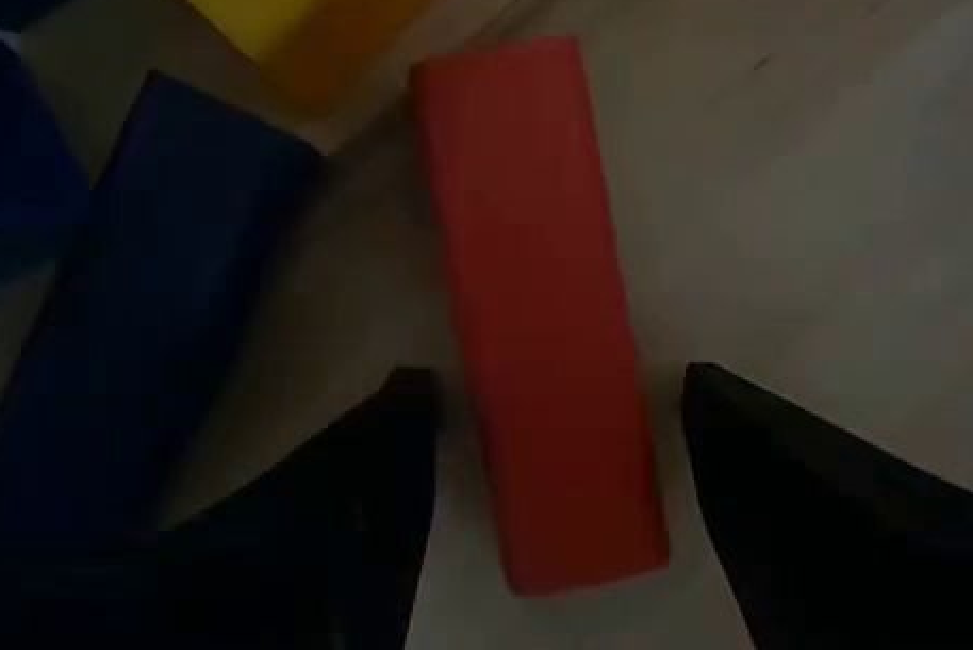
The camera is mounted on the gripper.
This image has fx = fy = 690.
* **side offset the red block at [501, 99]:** left: 1.0 centimeters
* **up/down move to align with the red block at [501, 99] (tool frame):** up: 4.6 centimeters
